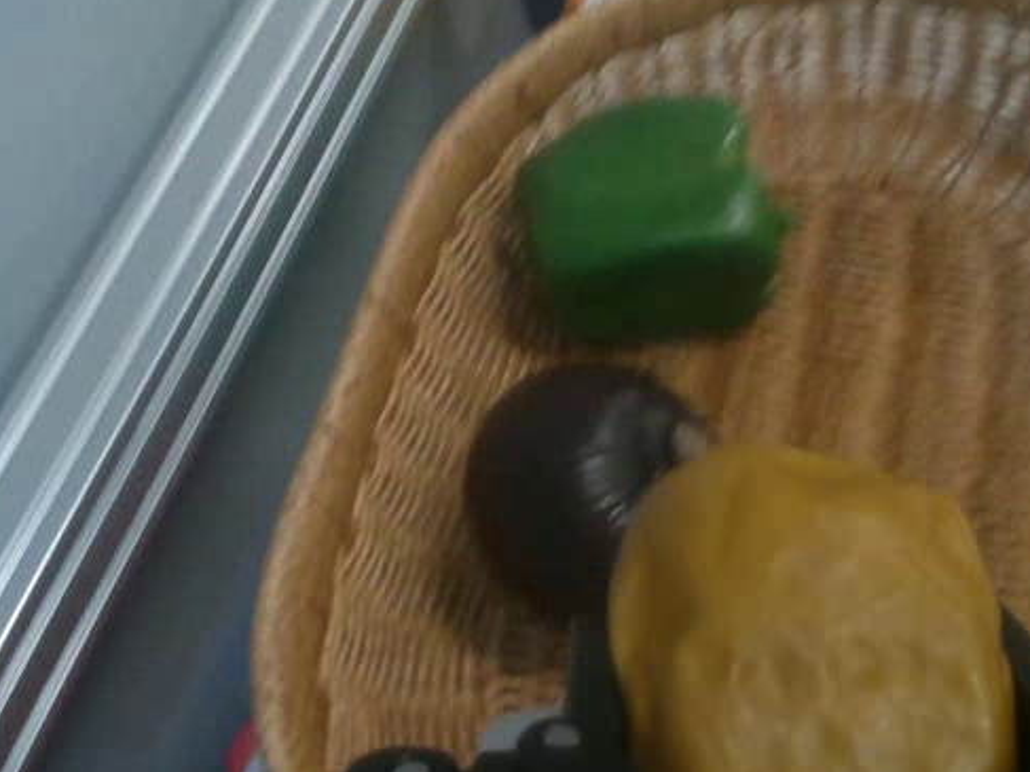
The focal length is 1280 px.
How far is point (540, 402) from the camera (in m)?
0.361
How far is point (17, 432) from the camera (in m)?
0.500
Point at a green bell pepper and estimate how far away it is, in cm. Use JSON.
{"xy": [652, 218], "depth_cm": 39.3}
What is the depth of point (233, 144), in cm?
54.2
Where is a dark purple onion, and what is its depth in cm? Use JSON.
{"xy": [567, 481], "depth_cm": 34.7}
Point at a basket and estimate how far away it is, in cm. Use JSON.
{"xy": [978, 335], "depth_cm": 41.2}
